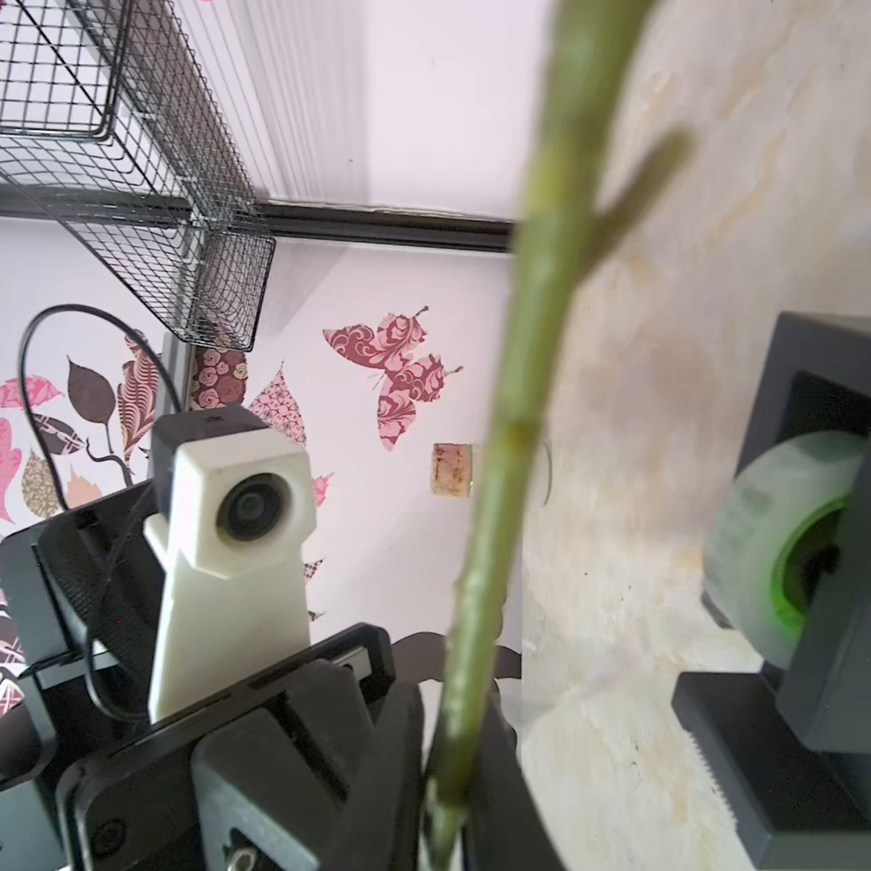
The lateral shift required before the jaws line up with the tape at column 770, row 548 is 7 centimetres to the right.
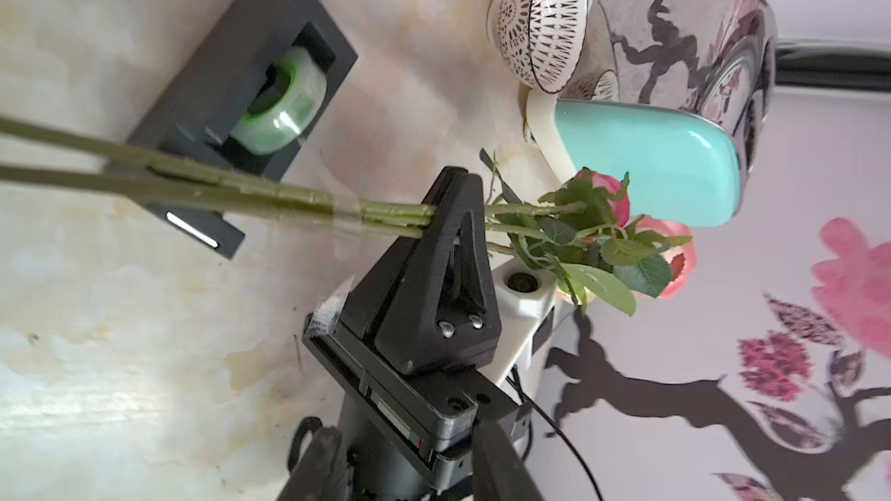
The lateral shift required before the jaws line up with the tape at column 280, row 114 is 5 centimetres to the left.
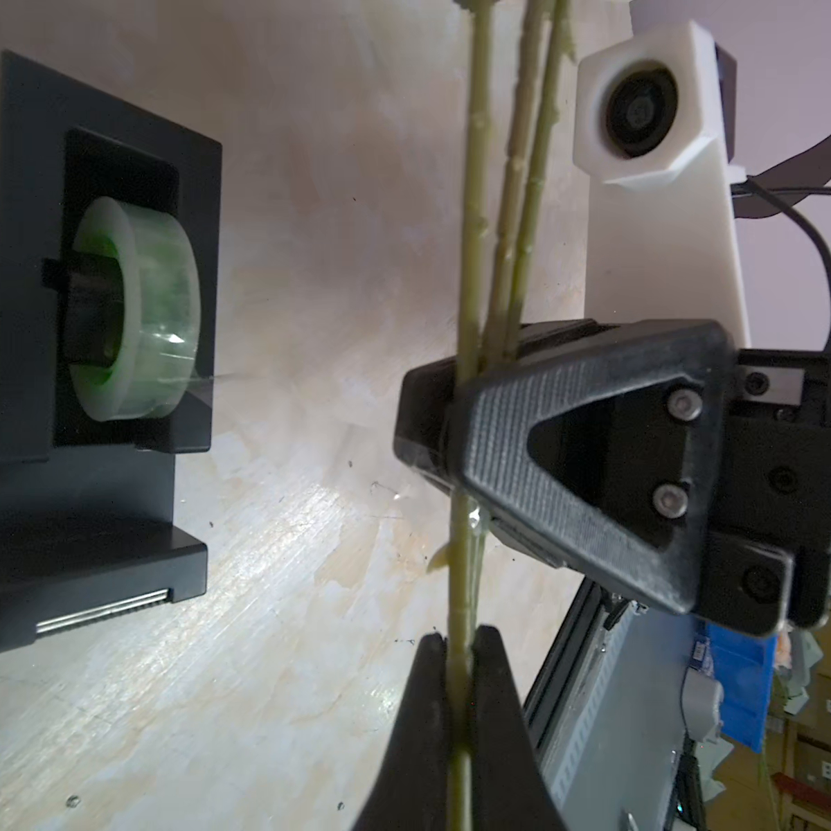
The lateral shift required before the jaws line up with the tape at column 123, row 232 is 7 centimetres to the left.
